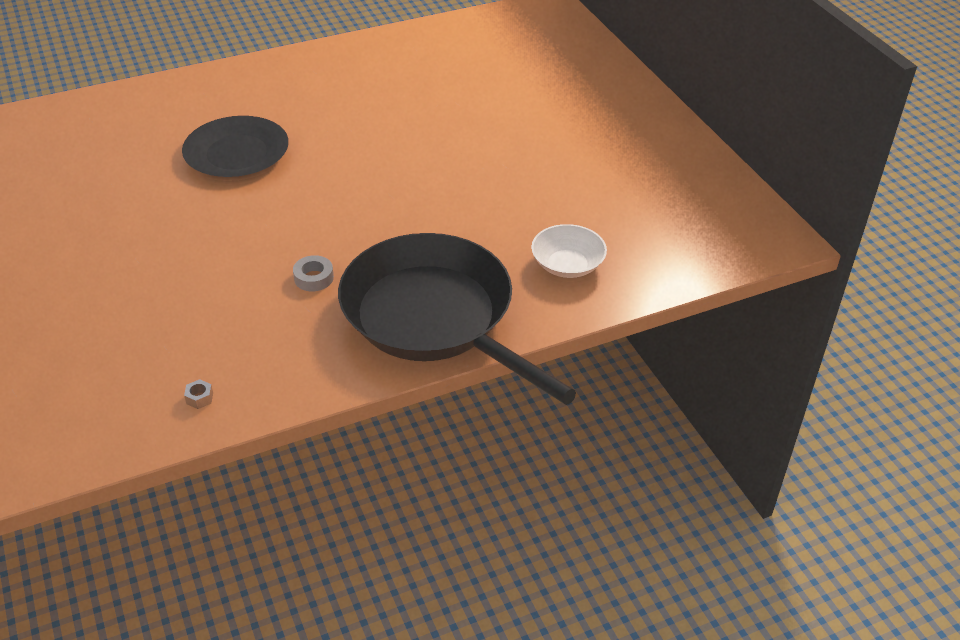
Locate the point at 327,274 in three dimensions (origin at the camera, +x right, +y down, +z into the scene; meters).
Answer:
(-0.218, -0.065, 1.579)

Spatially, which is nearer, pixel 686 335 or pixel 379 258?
pixel 379 258

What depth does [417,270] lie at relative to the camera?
1610 millimetres

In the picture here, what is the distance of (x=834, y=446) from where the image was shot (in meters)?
2.22

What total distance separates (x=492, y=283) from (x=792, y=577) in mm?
871

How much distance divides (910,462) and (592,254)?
3.187 feet

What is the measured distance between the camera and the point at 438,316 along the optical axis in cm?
154.1

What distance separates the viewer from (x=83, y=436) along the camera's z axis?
1.39 meters

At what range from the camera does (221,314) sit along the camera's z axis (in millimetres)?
1546

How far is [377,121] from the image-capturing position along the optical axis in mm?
1891

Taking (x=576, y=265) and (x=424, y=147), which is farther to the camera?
(x=424, y=147)

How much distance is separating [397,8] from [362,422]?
67.62 inches

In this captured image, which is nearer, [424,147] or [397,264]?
[397,264]

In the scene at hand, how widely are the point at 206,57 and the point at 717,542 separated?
83.20 inches

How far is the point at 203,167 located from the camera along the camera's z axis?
1.77m

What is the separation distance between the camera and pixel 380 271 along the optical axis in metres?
1.59

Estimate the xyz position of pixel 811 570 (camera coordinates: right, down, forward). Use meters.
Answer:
(0.605, 0.457, 2.014)
